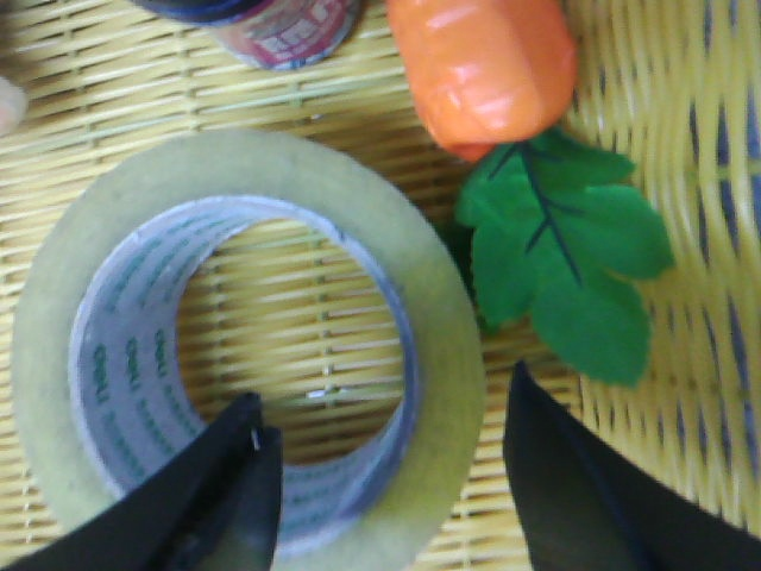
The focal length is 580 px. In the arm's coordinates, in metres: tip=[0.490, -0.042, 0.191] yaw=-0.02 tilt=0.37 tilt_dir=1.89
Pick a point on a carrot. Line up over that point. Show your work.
Carrot: pixel (490, 64)
Spot straight below the gripper: (399, 413)
Error right in the image ≈ 0.022 m
Error up in the image ≈ 0.078 m
Image right, in the arm's axes = (cos(yaw), sin(yaw)) = (cos(-0.02), sin(-0.02)) = (1.000, -0.020)
Image up, in the arm's axes = (-sin(yaw), cos(yaw)) = (0.020, 1.000)
Move = error right × image right + error up × image up = 0.022 × (1.000, -0.020) + 0.078 × (0.020, 1.000) = (0.024, 0.078) m
Target = tip + move = (0.490, -0.042) + (0.024, 0.078) = (0.514, 0.036) m
Distance to move = √(0.024² + 0.078²) = 0.082 m
Lined up already (within 0.02 m)? 0.082 ≥ 0.02, so no
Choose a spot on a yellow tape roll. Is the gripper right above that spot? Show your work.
Yellow tape roll: pixel (112, 270)
Spot straight below the gripper: (399, 413)
Error right in the image ≈ -0.066 m
Error up in the image ≈ 0.034 m
Image right, in the arm's axes = (cos(yaw), sin(yaw)) = (cos(-0.02), sin(-0.02)) = (1.000, -0.020)
Image up, in the arm's axes = (-sin(yaw), cos(yaw)) = (0.020, 1.000)
Move = error right × image right + error up × image up = -0.066 × (1.000, -0.020) + 0.034 × (0.020, 1.000) = (-0.065, 0.035) m
Target = tip + move = (0.490, -0.042) + (-0.065, 0.035) = (0.425, -0.007) m
Distance to move = √((-0.065)² + 0.035²) = 0.074 m
Lined up (within 0.02 m)? 0.074 ≥ 0.02, so no
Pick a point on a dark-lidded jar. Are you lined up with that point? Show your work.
Dark-lidded jar: pixel (274, 35)
Spot straight below the gripper: (399, 413)
Error right in the image ≈ -0.029 m
Error up in the image ≈ 0.088 m
Image right, in the arm's axes = (cos(yaw), sin(yaw)) = (cos(-0.02), sin(-0.02)) = (1.000, -0.020)
Image up, in the arm's axes = (-sin(yaw), cos(yaw)) = (0.020, 1.000)
Move = error right × image right + error up × image up = -0.029 × (1.000, -0.020) + 0.088 × (0.020, 1.000) = (-0.027, 0.089) m
Target = tip + move = (0.490, -0.042) + (-0.027, 0.089) = (0.463, 0.047) m
Distance to move = √((-0.027)² + 0.089²) = 0.093 m
Lined up (within 0.02 m)? 0.093 ≥ 0.02, so no
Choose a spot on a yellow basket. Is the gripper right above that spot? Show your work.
Yellow basket: pixel (120, 80)
Spot straight below the gripper: (399, 413)
Error right in the image ≈ -0.090 m
Error up in the image ≈ 0.093 m
Image right, in the arm's axes = (cos(yaw), sin(yaw)) = (cos(-0.02), sin(-0.02)) = (1.000, -0.020)
Image up, in the arm's axes = (-sin(yaw), cos(yaw)) = (0.020, 1.000)
Move = error right × image right + error up × image up = -0.090 × (1.000, -0.020) + 0.093 × (0.020, 1.000) = (-0.088, 0.095) m
Target = tip + move = (0.490, -0.042) + (-0.088, 0.095) = (0.402, 0.053) m
Distance to move = √((-0.088)² + 0.095²) = 0.129 m
Lined up (within 0.02 m)? 0.129 ≥ 0.02, so no
